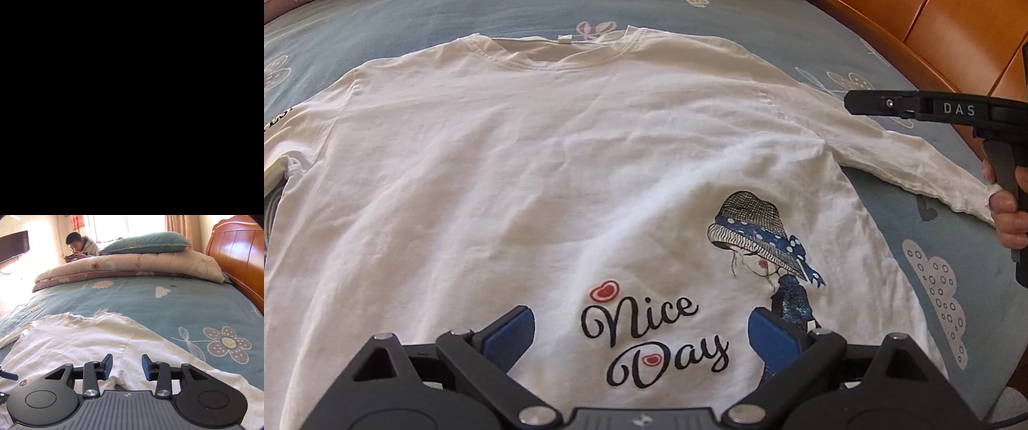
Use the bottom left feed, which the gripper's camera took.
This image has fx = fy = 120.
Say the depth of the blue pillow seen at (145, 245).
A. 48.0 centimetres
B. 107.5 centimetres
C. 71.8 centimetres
C
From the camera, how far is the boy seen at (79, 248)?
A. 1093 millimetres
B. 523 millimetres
A
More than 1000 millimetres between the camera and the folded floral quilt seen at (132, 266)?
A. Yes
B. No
B
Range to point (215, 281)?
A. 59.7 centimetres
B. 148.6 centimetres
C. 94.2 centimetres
A
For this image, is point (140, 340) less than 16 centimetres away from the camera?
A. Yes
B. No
B
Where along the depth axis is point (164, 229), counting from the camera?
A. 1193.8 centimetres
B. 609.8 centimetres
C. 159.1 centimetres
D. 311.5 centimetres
C
